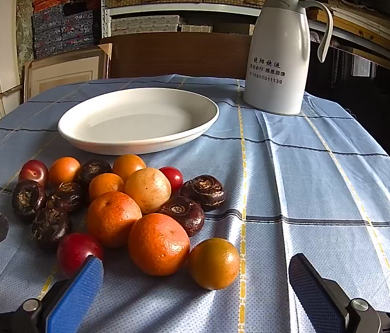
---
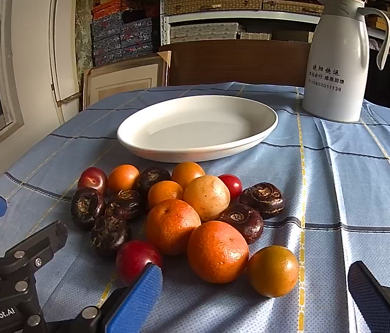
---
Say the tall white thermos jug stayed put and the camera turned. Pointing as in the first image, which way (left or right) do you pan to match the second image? Left
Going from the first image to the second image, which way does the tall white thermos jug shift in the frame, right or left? Right
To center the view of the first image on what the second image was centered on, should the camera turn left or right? Left
